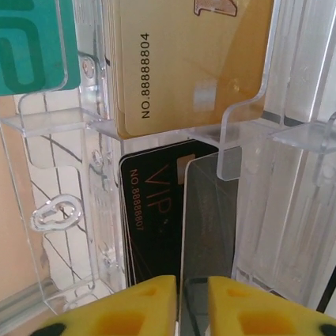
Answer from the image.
> The black card @ column 148, row 222 is the target. How far do I shift sideways and vertically to align in meters? Format: JSON Positive means left and up.
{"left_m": 0.016, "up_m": 0.004}
> Find the gripper displacement, left-right and up-down in the camera view, that aligns it with the orange-tan card @ column 189, row 56. Use meters. Format: JSON Positive means left and up.
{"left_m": 0.001, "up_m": 0.063}
> How far must I push the gripper forward so the fingertips line up with the black card @ column 148, row 222 in meters? Format: JSON
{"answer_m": 0.029}
> How far is the orange-tan card @ column 189, row 56 beyond where the jaws currently end, along the gripper axis in meters? Format: JSON
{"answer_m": 0.034}
